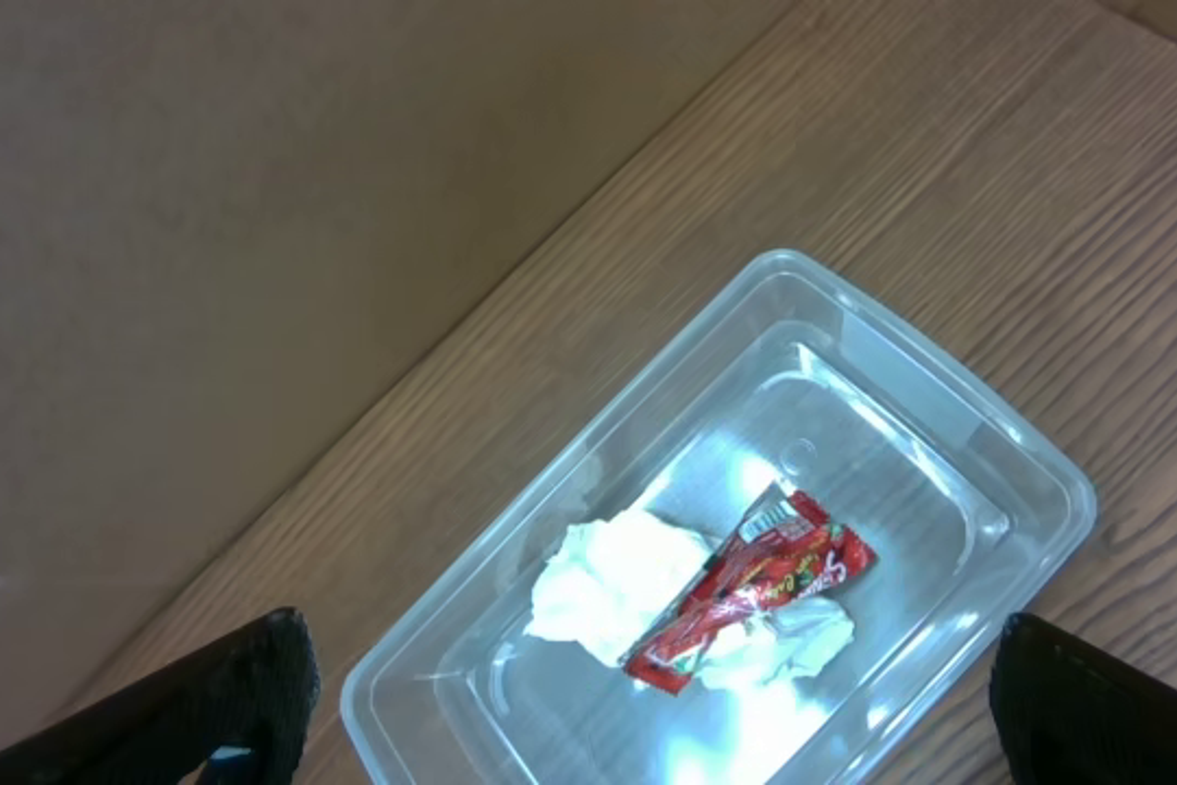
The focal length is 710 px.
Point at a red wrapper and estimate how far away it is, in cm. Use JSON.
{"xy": [790, 554], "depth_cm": 36.2}
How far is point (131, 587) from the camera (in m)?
0.467
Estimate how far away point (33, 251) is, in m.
0.290
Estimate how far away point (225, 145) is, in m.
0.313
